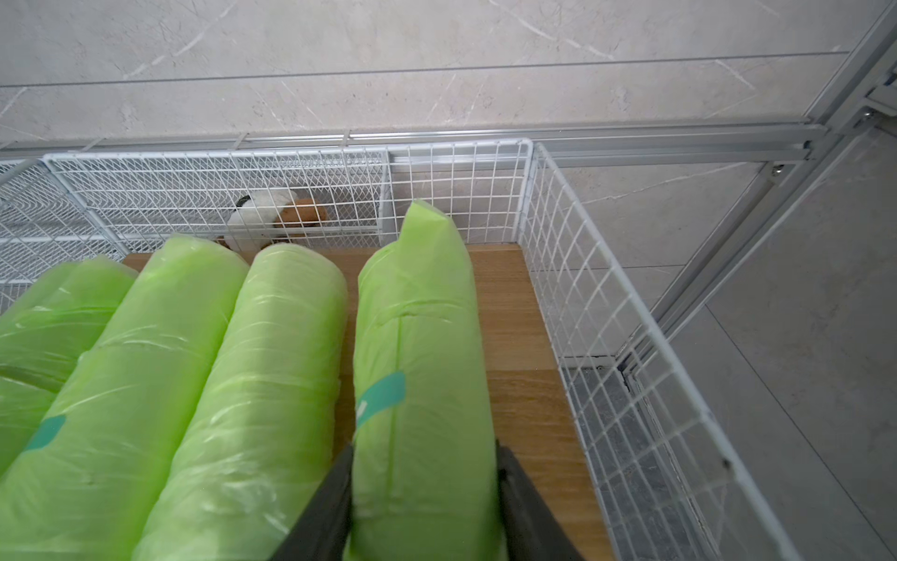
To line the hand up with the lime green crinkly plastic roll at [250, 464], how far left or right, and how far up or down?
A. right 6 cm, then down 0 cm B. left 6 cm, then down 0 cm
B.
